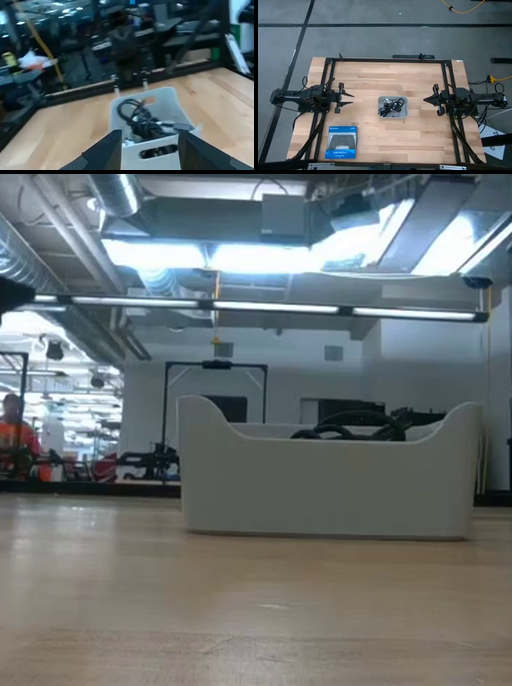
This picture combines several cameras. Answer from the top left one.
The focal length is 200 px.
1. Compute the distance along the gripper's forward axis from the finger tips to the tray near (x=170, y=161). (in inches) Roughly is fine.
about 6 inches
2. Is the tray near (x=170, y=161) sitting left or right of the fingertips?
right
